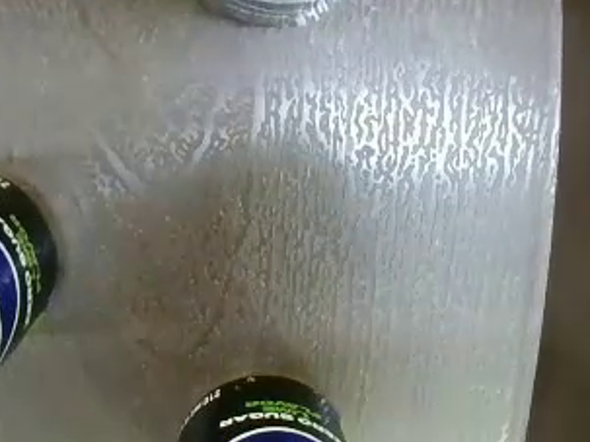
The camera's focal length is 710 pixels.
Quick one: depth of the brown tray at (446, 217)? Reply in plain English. From where the picture was taken, the brown tray at (446, 217) is about 7.8 inches away.
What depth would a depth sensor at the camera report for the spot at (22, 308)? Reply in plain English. From the lens, the spot at (22, 308) is about 6.2 inches away.
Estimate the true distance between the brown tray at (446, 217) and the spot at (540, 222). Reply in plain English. The distance separating the brown tray at (446, 217) and the spot at (540, 222) is roughly 1.2 inches.
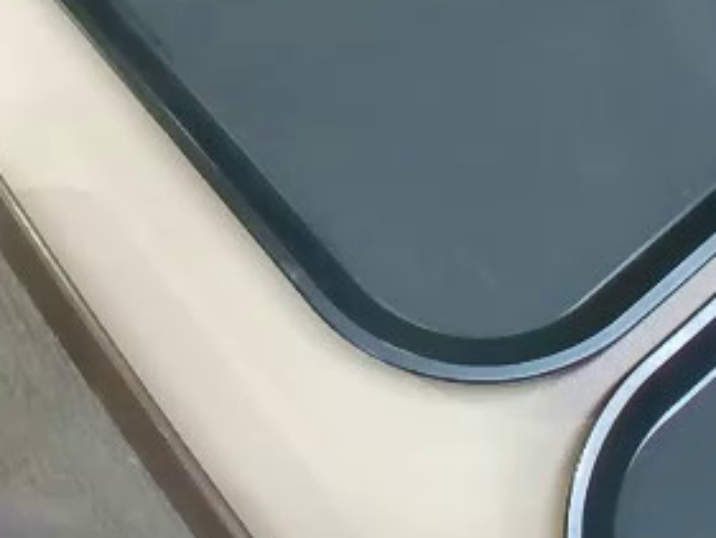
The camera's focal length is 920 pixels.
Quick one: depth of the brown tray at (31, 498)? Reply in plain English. From where the picture was taken, the brown tray at (31, 498) is about 9.7 inches away.
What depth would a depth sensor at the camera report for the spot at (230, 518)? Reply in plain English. From the lens, the spot at (230, 518) is about 9.1 inches away.
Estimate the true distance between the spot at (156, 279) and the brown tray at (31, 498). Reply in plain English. The distance separating the spot at (156, 279) and the brown tray at (31, 498) is roughly 2.9 inches.
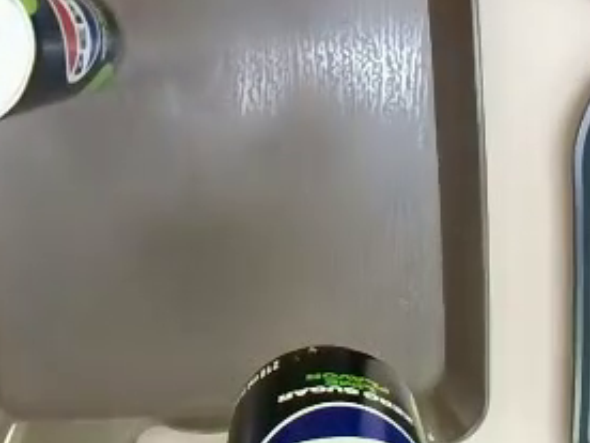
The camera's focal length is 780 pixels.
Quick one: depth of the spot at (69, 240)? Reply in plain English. From where the picture was taken, the spot at (69, 240) is about 14.8 inches away.
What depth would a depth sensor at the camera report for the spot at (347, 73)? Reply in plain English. From the lens, the spot at (347, 73) is about 14.0 inches away.
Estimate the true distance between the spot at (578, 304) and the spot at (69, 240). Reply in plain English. The distance separating the spot at (578, 304) and the spot at (69, 240) is roughly 10.2 inches.
